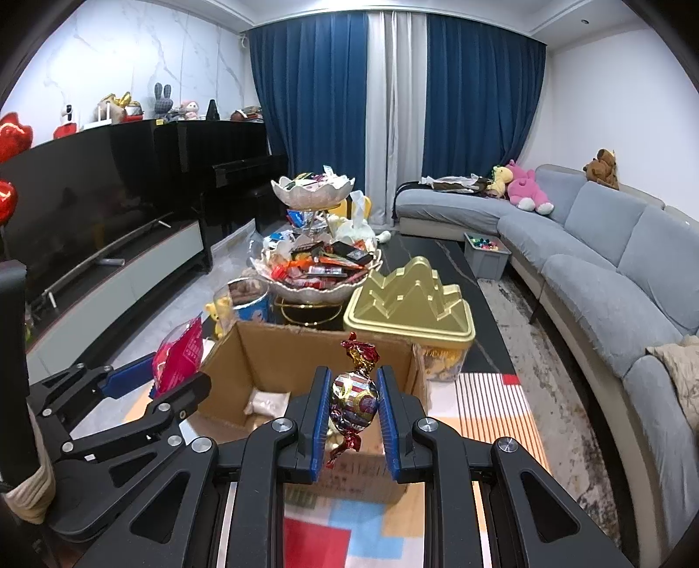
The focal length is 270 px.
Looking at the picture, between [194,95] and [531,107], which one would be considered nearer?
[194,95]

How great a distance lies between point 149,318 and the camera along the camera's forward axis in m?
1.224

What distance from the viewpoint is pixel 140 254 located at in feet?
3.483

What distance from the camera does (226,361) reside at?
0.303m

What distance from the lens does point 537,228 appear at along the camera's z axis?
4.220 ft

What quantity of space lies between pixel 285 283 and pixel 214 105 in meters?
2.031

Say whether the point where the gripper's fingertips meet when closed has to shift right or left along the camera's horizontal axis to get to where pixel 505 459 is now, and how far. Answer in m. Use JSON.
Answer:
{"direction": "right", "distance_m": 0.041}

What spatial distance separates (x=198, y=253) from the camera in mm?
1548

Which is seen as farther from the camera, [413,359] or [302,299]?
[302,299]

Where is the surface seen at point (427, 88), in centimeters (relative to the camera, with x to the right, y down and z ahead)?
(68.6, -197.5, 185.5)

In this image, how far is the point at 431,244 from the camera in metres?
0.988

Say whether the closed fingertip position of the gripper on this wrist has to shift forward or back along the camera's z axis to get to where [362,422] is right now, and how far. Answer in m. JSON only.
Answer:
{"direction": "back", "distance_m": 0.024}

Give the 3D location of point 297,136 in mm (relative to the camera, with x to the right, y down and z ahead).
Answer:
(-548, -1595, 2236)

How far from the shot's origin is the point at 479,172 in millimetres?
2232

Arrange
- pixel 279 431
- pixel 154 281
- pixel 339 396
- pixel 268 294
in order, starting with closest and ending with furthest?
pixel 279 431 → pixel 339 396 → pixel 268 294 → pixel 154 281

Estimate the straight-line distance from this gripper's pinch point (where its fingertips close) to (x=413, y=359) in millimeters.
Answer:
185

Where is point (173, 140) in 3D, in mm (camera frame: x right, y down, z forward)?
(-1172, -1043, 1225)

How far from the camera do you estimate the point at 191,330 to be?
5.63 inches

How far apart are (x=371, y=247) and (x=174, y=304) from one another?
1343 millimetres

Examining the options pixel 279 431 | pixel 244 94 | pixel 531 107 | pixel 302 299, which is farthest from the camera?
pixel 244 94

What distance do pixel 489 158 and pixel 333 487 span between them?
280.9 centimetres

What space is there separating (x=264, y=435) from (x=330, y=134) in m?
2.673

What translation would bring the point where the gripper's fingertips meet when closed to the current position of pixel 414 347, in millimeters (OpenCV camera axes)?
(67, 16, 164)

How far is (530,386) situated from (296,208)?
1029 millimetres

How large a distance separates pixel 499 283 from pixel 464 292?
107.5 centimetres

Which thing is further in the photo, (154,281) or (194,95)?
(194,95)

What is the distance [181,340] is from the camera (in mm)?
137
